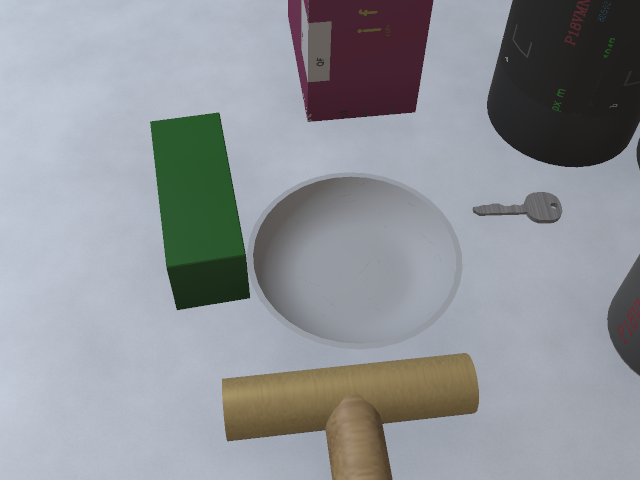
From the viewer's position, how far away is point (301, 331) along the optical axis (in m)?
0.359

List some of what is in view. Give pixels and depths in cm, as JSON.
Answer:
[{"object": "hammer", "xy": [350, 405], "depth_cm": 33.3}, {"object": "bowl", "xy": [354, 260], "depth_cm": 40.4}]

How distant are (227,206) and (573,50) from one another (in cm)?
18.6

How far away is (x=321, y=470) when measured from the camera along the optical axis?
343 mm

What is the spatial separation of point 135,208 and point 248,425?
0.494 ft

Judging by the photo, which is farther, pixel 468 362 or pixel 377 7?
pixel 377 7

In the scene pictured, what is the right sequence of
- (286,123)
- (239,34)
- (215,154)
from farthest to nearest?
(239,34) > (286,123) > (215,154)

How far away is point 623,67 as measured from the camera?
39.0cm

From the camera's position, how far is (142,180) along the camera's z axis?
43.8 centimetres

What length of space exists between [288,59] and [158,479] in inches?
10.81

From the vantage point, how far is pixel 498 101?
0.453 m

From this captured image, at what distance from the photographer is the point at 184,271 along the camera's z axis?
36.3 centimetres

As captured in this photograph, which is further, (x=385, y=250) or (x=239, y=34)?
(x=239, y=34)

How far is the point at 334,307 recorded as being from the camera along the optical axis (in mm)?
387

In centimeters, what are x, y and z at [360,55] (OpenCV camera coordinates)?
(2.2, -10.1, 43.0)

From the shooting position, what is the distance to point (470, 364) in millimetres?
345

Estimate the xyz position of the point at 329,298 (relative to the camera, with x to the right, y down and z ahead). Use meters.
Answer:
(0.005, 0.029, 0.390)

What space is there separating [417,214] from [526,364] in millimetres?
93
